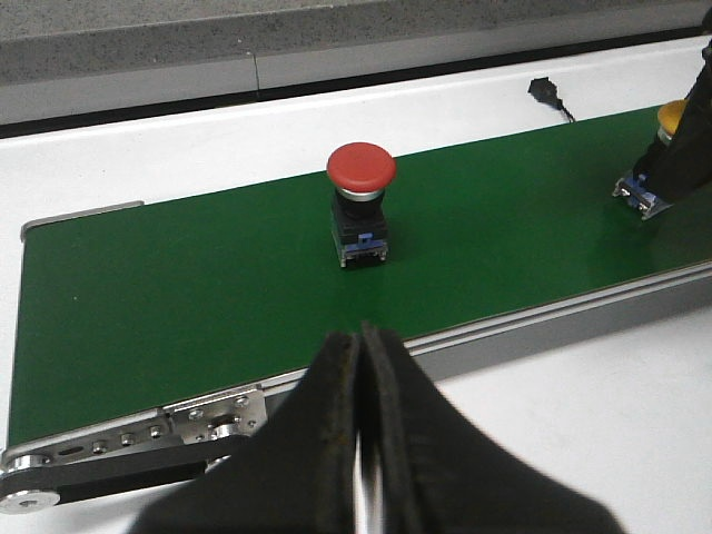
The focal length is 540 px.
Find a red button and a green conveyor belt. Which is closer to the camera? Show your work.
Red button: pixel (359, 167), depth ≈ 28.2 cm
Green conveyor belt: pixel (157, 305), depth ≈ 32.5 cm
Compare the depths: 28.2 < 32.5
Closer to the camera: red button
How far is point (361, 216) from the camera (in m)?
0.306
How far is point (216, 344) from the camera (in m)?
0.310
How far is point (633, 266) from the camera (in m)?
0.349
